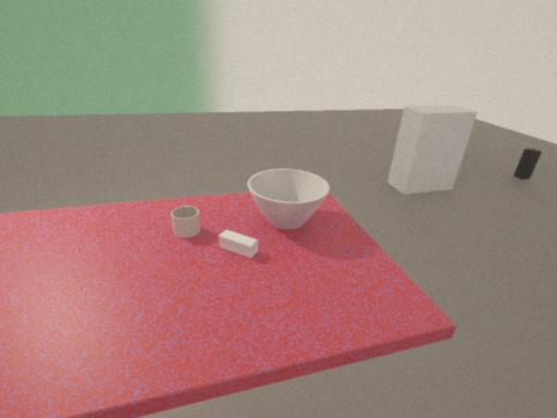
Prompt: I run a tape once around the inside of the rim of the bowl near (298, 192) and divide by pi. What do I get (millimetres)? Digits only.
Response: 162

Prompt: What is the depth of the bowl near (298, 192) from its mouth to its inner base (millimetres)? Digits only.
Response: 83

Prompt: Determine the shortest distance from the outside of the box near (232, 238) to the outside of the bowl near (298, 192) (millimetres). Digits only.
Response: 70

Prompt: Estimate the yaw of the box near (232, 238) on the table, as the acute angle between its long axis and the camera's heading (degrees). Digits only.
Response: 65

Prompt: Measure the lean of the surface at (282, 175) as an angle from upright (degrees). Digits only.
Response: 24

